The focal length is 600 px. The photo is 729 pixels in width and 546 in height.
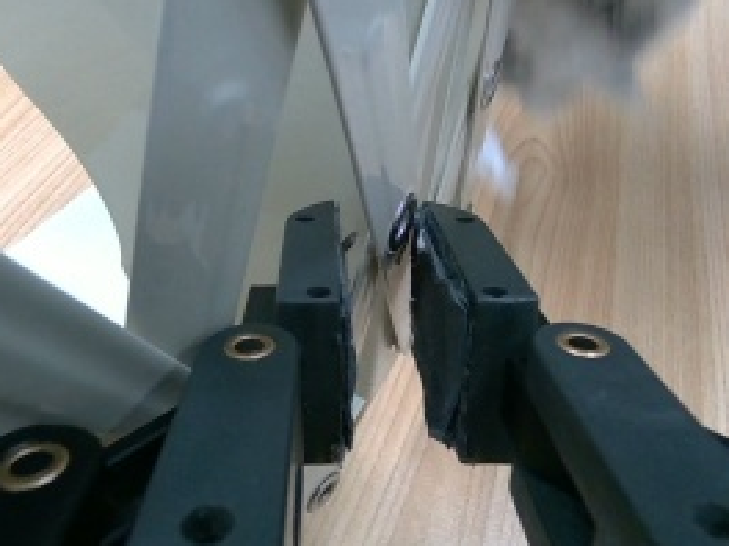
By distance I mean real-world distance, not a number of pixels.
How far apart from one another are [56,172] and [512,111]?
0.655ft

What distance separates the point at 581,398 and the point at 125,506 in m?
0.050

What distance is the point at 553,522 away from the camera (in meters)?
0.070

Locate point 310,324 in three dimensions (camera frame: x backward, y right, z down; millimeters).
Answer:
(-80, -7, 7)

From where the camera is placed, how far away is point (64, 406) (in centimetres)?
6.8

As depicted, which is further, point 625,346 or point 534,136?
point 534,136

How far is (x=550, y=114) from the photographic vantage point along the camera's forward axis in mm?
279

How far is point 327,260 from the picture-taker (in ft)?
0.293

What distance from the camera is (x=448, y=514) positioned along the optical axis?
0.516ft

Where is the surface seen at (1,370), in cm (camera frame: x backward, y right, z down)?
(-5.9, -3.7, 1.0)

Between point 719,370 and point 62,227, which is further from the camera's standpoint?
point 62,227

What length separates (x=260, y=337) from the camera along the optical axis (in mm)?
76

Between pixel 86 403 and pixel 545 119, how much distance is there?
252 millimetres

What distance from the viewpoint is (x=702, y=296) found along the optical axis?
212 millimetres

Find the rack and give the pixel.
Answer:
(225, 117)

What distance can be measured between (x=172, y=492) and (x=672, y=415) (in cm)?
5.0

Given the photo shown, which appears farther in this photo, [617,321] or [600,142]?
[600,142]

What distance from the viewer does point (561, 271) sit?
0.216m
